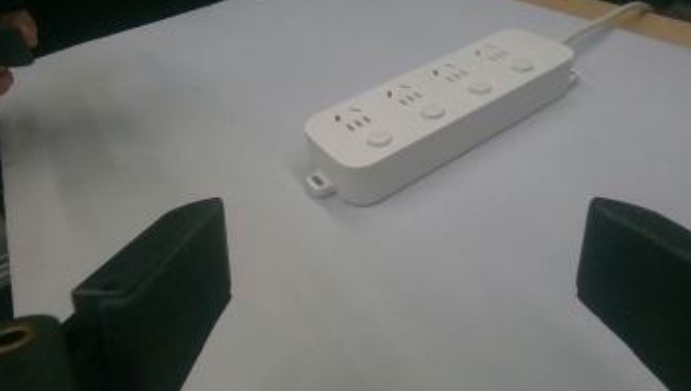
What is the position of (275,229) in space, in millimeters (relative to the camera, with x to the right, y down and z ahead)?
(-42, 20, 254)

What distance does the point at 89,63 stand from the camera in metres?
0.454

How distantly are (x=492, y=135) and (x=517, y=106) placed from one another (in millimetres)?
26

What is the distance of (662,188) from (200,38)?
1.473ft

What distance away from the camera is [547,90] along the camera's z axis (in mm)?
298

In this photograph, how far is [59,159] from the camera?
330 mm

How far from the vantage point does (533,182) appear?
10.04 inches

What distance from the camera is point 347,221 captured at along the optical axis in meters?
0.251

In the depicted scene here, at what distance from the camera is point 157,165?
312 millimetres

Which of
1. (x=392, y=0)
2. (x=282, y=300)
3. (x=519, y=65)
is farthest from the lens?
(x=392, y=0)

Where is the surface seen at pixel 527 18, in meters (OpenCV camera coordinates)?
(0.180, -0.175, 0.413)

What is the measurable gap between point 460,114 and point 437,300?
0.386 feet

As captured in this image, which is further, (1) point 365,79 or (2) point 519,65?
(1) point 365,79

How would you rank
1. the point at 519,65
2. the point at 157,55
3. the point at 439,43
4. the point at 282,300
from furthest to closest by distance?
the point at 157,55
the point at 439,43
the point at 519,65
the point at 282,300

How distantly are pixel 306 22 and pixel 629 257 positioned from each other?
45.2 centimetres

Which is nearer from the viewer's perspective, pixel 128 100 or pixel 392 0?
pixel 128 100

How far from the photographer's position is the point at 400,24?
440 mm

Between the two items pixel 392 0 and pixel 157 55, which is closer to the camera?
pixel 157 55

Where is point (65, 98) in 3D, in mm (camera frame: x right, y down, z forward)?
(-262, -91, 401)

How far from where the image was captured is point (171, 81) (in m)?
0.406

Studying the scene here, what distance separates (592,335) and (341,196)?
0.481 ft

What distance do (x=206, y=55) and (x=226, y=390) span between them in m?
0.351

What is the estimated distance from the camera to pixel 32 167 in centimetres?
32.7
